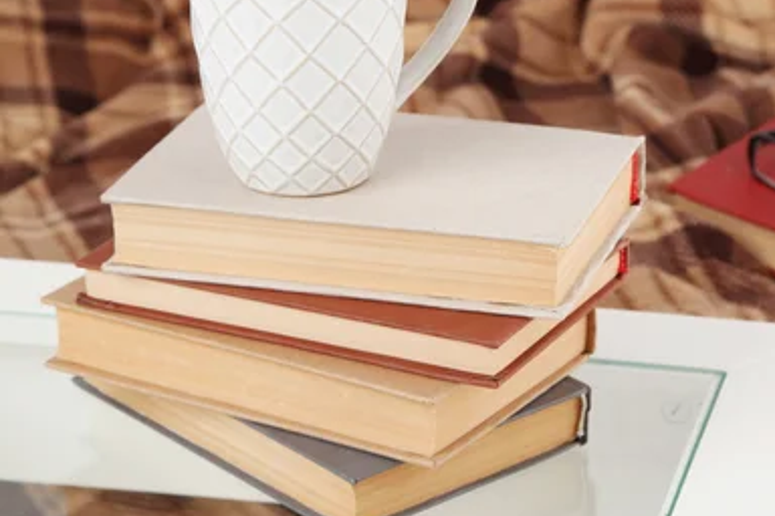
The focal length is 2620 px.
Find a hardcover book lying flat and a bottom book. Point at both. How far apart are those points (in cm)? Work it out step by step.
Hardcover book lying flat: at (303, 381), depth ≈ 97.4 cm
Bottom book: at (350, 470), depth ≈ 95.8 cm
Gap in the image plane ≈ 3.6 cm
Depth gap = 97.4 - 95.8 = 1.6 cm
Straight-line distance = √(gap in the image plane² + depth gap²) = √(3.6² + 1.6²) = 3.9 cm
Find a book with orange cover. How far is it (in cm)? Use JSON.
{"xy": [348, 323], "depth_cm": 96.6}
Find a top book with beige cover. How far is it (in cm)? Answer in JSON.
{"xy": [396, 216], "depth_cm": 97.1}
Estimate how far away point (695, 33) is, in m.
1.735
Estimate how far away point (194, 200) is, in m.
0.981
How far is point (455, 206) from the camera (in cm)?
97.9
